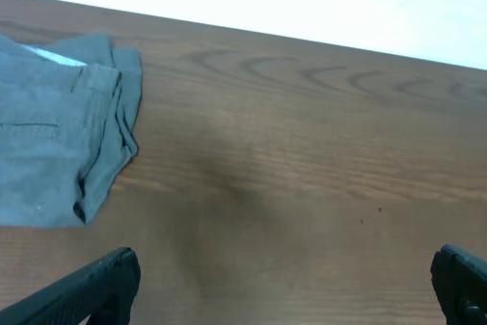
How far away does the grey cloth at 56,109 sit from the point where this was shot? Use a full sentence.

The depth of the grey cloth at 56,109 is 39.6 centimetres.

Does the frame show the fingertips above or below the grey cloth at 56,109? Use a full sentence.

The fingertips appear below the grey cloth at 56,109 in the frame.

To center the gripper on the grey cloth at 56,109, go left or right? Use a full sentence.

Relative to my fingers, the grey cloth at 56,109 is on my left.

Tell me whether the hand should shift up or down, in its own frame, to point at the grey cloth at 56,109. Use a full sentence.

In the gripper frame, pointing straight at the grey cloth at 56,109 requires the gripper to move down.

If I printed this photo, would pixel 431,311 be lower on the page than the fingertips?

Yes.

